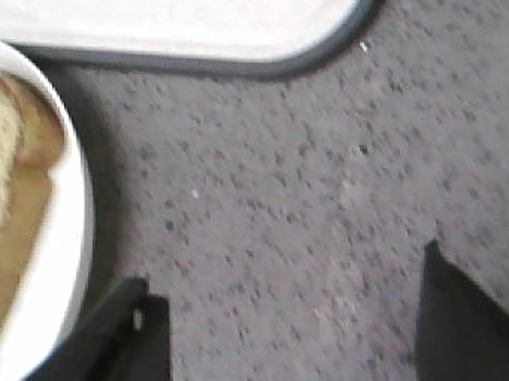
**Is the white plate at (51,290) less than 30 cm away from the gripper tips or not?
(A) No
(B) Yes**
(B)

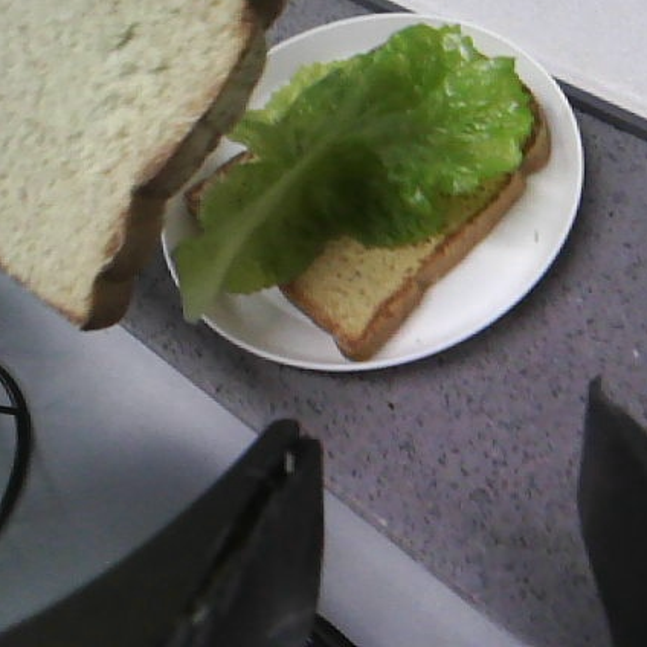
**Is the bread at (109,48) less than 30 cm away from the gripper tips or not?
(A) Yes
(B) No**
(A)

